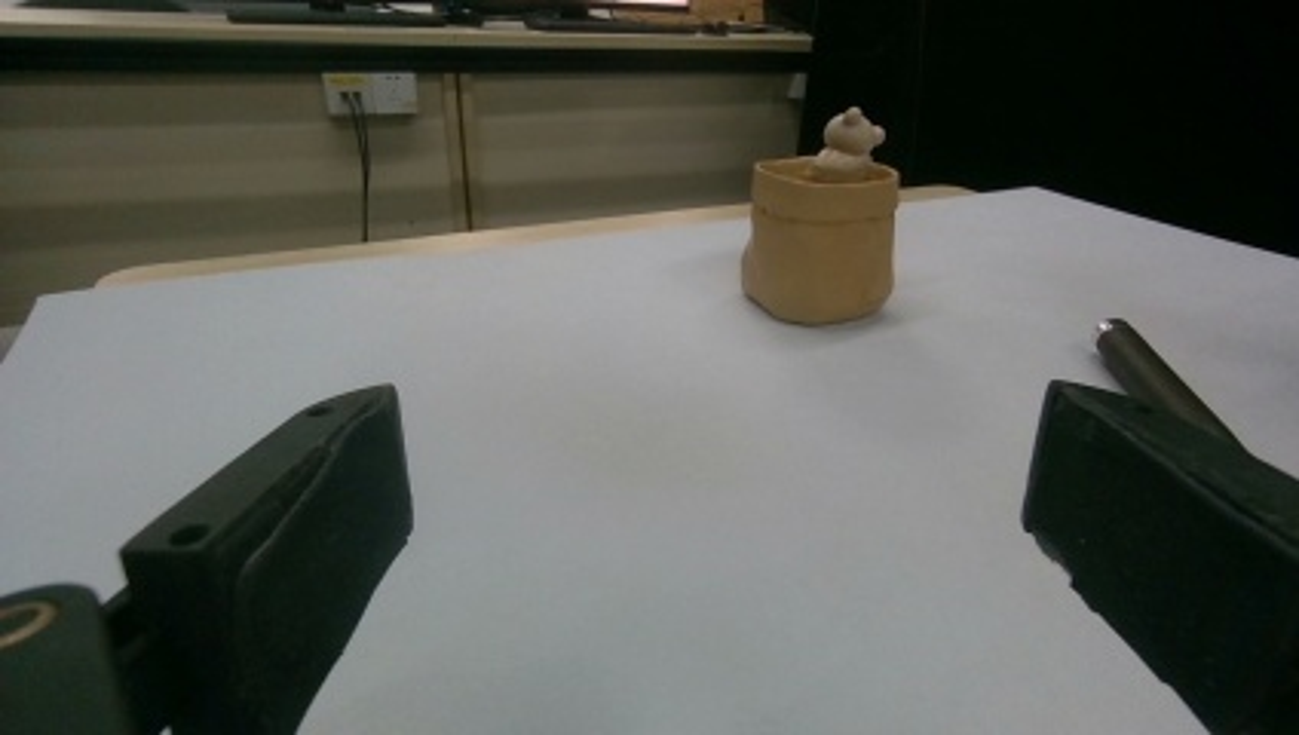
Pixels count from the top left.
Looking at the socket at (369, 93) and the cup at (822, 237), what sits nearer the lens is the cup.
